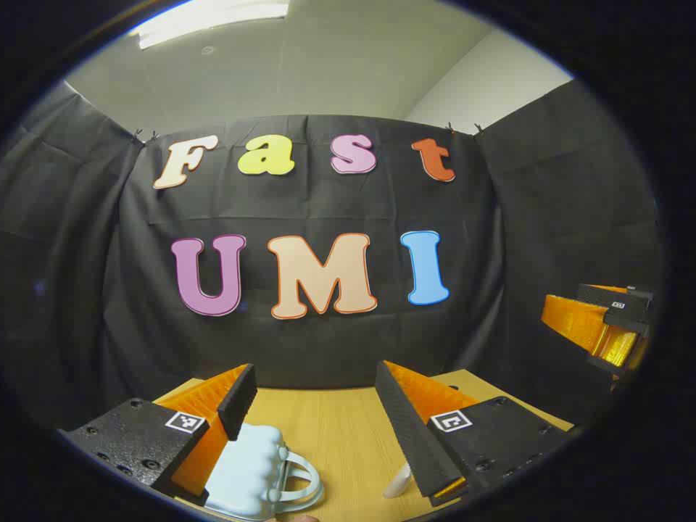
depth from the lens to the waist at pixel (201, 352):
No waist in view
